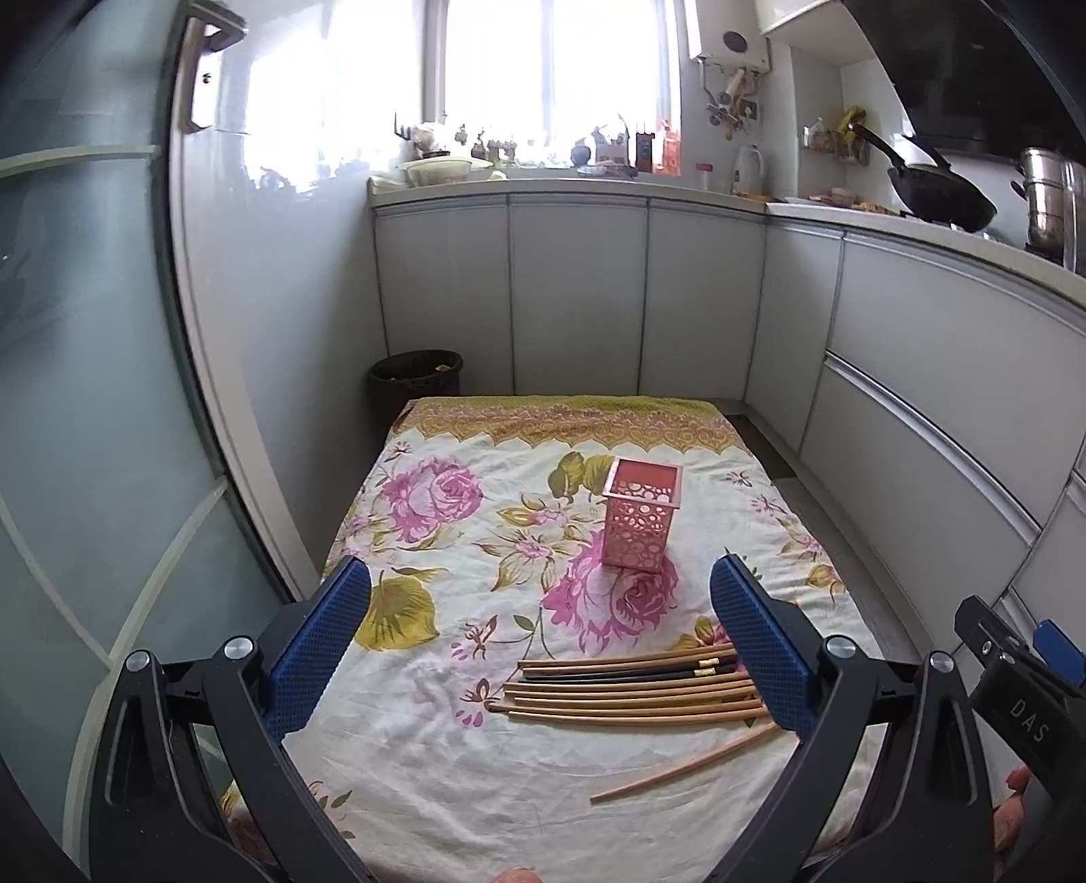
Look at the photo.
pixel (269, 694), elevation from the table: 11 inches
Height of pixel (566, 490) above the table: 0 inches
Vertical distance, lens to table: 14 inches
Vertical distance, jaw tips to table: 10 inches
